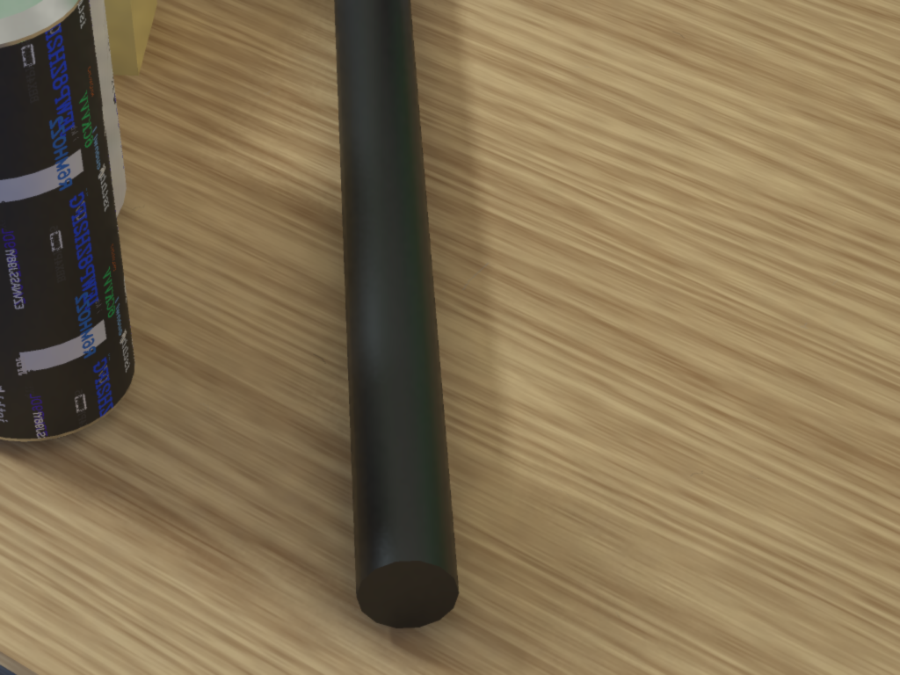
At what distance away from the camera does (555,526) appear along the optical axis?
582 millimetres

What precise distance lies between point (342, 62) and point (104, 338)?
0.152 meters

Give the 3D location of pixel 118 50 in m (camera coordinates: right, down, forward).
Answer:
(-0.107, -0.092, 0.724)

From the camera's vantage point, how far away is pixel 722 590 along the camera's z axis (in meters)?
0.566

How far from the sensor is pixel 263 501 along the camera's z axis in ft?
1.931

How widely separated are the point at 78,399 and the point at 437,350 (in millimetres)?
96

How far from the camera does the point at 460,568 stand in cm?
57.1

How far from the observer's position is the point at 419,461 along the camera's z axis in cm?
56.5

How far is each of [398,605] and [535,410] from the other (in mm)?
87

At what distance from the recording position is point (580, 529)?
1.907ft

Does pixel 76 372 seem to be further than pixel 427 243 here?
No

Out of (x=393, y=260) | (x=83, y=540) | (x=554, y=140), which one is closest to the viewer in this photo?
(x=83, y=540)

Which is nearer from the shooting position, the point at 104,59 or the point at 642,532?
the point at 642,532

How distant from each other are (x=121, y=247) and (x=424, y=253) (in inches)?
3.77

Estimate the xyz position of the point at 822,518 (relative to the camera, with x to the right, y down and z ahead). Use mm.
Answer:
(97, 47, 584)

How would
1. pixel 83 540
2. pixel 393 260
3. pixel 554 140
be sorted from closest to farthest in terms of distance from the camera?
1. pixel 83 540
2. pixel 393 260
3. pixel 554 140

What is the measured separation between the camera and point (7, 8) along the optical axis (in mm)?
520

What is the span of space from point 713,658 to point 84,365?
18.0cm

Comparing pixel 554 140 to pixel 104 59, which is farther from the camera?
pixel 554 140

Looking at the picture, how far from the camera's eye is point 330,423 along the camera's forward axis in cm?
61.0

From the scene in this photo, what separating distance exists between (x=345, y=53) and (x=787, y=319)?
165mm

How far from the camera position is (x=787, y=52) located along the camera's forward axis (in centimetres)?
74.0

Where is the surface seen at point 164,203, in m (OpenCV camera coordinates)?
(-0.086, -0.041, 0.681)
